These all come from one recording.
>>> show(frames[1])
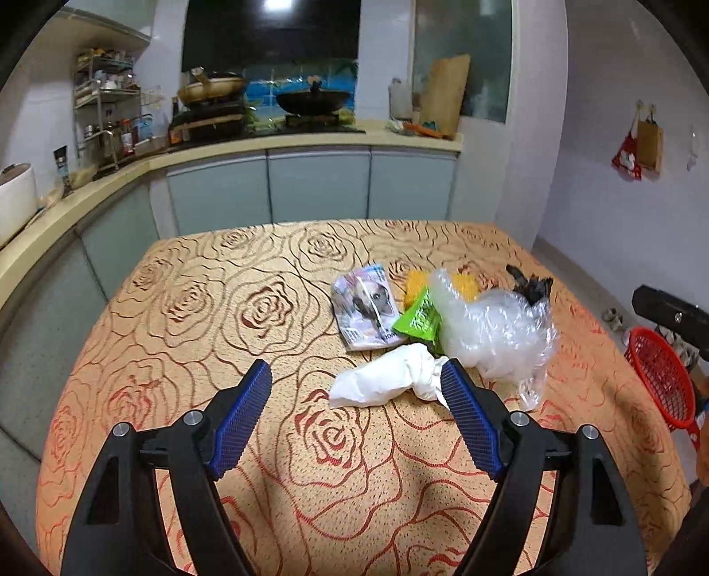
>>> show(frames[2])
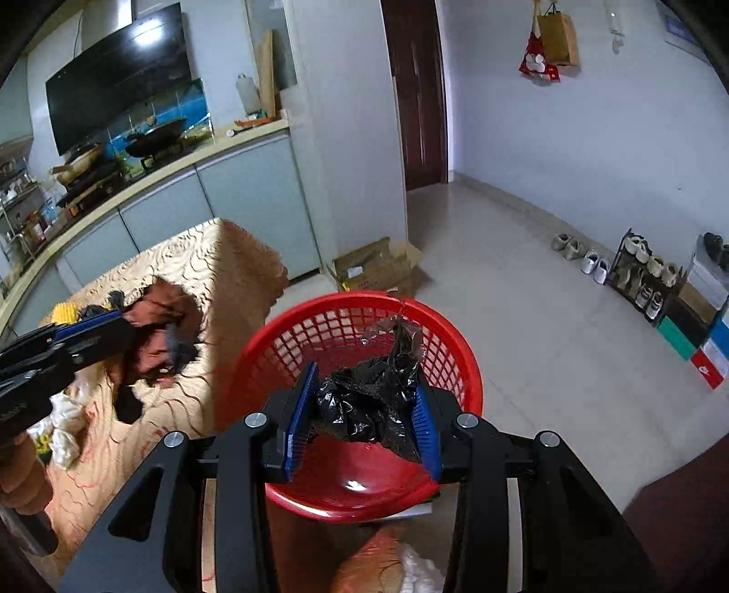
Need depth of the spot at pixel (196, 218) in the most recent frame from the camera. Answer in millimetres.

936

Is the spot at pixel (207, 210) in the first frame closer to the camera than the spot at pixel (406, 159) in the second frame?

yes

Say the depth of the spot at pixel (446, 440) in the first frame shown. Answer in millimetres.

166

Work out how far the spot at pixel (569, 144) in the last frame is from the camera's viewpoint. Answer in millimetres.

1105

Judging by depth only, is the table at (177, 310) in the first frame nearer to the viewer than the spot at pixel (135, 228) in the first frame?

yes

